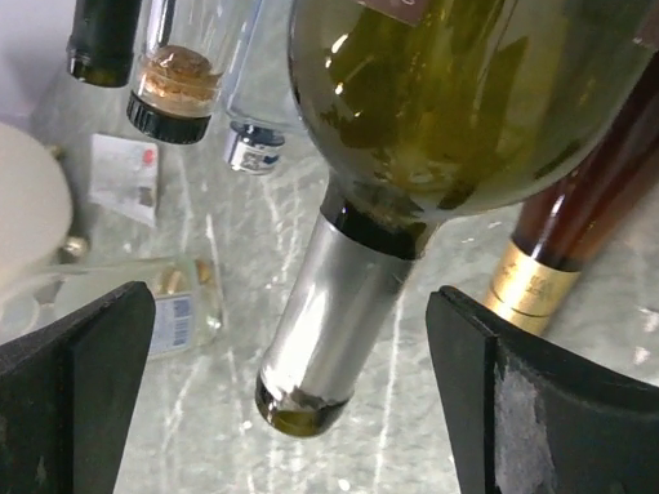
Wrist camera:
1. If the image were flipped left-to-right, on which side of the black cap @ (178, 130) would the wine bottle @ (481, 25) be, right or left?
Left
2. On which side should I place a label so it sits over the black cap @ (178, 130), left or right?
Left
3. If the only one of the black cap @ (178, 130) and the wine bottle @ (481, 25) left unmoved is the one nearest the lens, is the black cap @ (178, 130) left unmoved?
No
